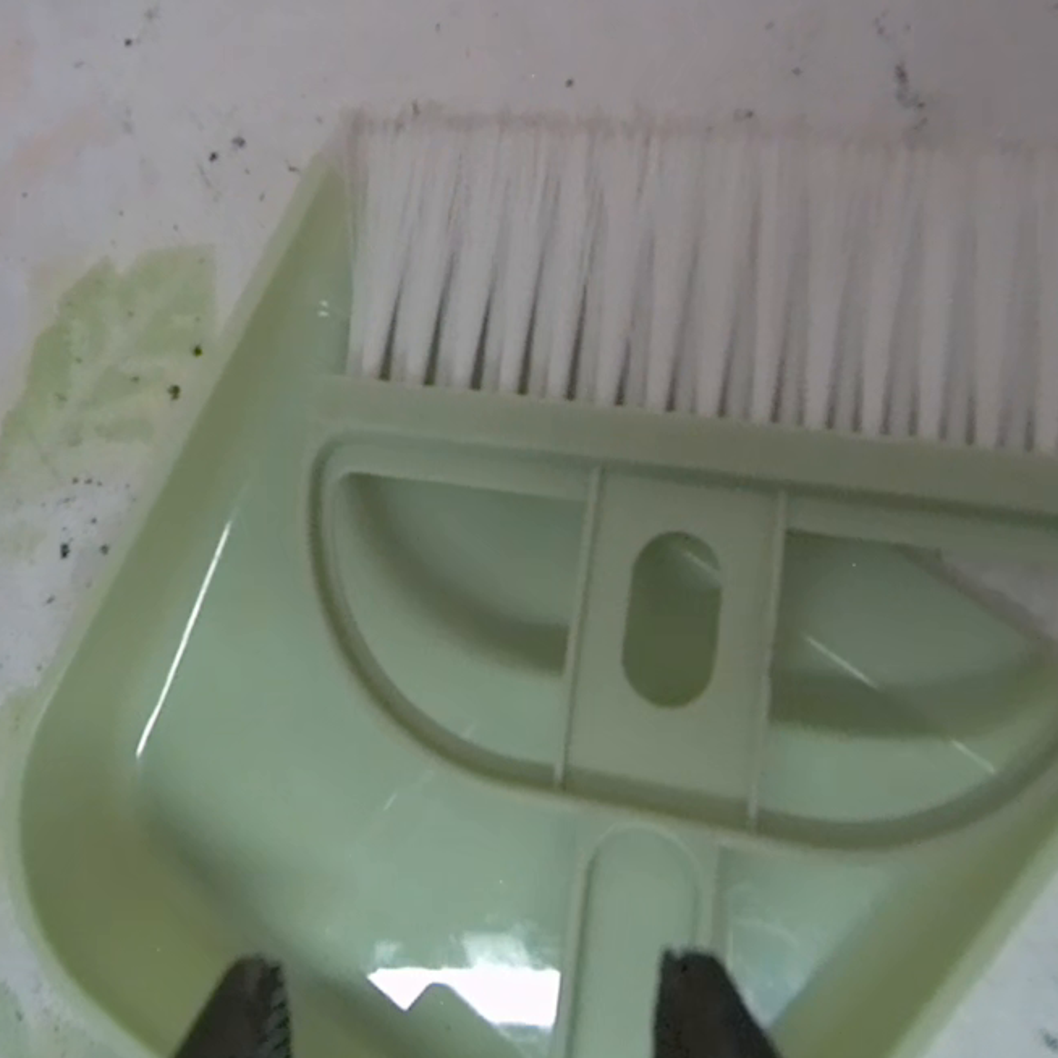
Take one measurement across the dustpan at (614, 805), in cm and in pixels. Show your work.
Real span ≈ 13.6 cm
Opposite edges: (118, 555), (964, 982)
Span in pixels = √((964 − 118)² + (982 − 555)²) = 948 px
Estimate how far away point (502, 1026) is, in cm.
16.6
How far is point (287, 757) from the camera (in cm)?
17.5
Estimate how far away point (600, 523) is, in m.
0.147
